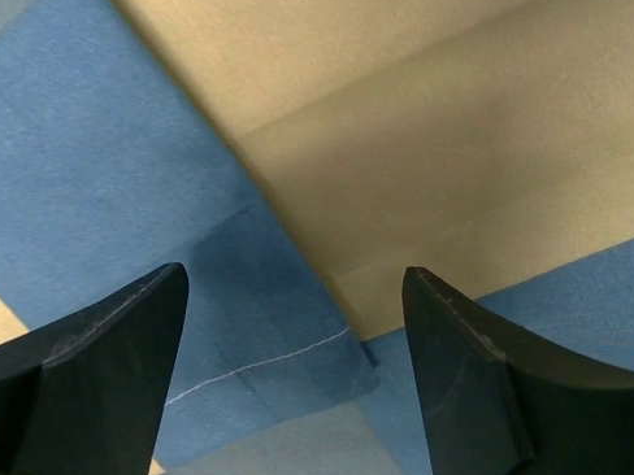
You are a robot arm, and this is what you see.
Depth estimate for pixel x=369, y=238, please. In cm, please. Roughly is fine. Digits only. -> 15
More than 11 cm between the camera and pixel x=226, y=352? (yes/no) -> Yes.
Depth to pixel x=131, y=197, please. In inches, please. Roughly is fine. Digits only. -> 6
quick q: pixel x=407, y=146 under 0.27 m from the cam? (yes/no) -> Yes.
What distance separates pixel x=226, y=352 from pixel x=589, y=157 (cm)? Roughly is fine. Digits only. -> 13
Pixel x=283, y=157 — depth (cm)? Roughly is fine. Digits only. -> 15
